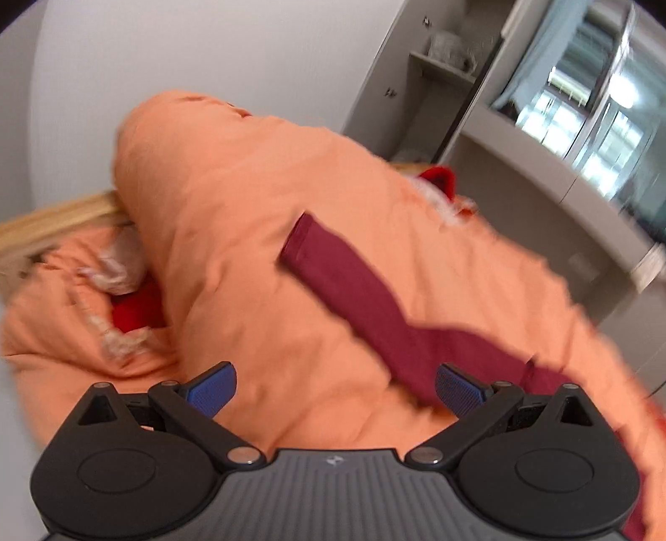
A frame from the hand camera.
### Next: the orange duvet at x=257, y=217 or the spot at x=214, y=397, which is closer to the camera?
Should be the spot at x=214, y=397.

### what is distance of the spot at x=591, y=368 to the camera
Its depth is about 482 millimeters.

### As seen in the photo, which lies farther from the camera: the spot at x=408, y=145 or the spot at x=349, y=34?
The spot at x=408, y=145 is more distant.

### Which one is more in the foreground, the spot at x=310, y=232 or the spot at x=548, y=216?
The spot at x=310, y=232, by the look of it.

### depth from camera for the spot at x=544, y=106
The camera is 1725 millimeters from the spot at x=544, y=106.

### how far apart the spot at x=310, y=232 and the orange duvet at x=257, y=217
They're about 55 millimeters apart.

